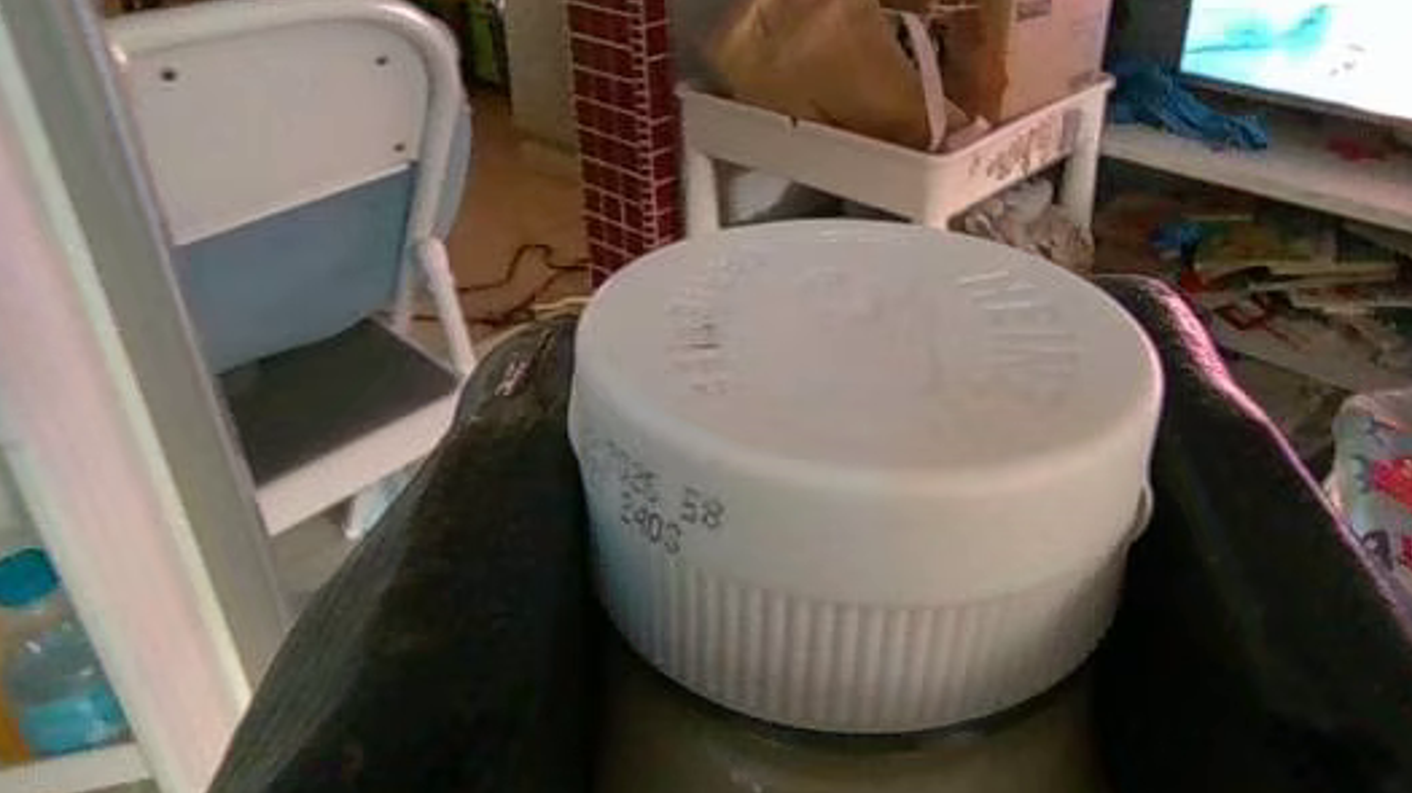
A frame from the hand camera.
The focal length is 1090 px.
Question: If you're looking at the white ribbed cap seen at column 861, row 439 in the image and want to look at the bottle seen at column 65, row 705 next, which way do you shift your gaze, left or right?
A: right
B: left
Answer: B

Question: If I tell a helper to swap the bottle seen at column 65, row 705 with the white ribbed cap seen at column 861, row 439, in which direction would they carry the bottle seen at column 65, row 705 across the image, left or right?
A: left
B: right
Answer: B

